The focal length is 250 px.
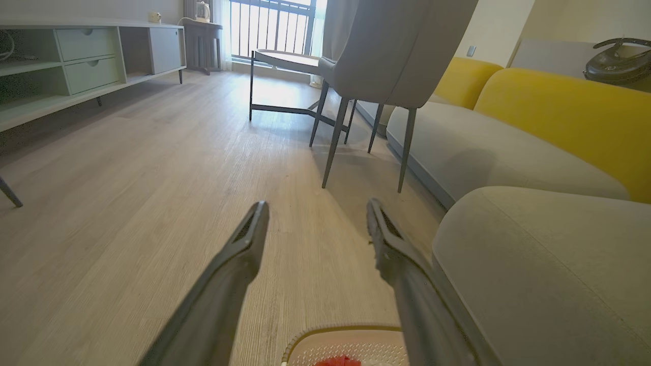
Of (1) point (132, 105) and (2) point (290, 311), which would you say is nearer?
(2) point (290, 311)

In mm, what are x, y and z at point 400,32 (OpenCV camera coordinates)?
(259, -485, 839)

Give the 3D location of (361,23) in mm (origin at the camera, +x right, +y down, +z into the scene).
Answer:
(128, -519, 845)

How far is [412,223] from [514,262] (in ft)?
1.791

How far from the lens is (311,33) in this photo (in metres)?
3.673

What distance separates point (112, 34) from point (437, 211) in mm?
2001

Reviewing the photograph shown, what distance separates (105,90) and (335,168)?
1382mm

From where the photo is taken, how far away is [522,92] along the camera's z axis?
59.48 inches

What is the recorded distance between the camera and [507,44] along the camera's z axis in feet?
6.696

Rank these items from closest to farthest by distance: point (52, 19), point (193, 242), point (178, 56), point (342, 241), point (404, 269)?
1. point (404, 269)
2. point (193, 242)
3. point (342, 241)
4. point (52, 19)
5. point (178, 56)

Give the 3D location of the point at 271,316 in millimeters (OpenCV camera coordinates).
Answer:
(-126, 341, 589)

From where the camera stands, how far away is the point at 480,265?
0.547m

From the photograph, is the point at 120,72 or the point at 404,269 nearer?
the point at 404,269

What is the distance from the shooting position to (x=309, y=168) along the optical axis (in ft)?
4.303

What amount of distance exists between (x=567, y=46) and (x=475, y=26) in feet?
3.304

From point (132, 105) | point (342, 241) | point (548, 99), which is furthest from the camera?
point (132, 105)

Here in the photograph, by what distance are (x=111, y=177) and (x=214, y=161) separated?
1.326 ft

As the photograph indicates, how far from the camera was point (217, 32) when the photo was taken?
10.171 feet

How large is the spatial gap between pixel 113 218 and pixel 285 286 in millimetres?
608

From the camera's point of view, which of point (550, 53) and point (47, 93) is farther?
point (550, 53)

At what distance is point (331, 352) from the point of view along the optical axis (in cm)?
46.1

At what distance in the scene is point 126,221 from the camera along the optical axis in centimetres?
78.6

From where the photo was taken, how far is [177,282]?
63.2 centimetres
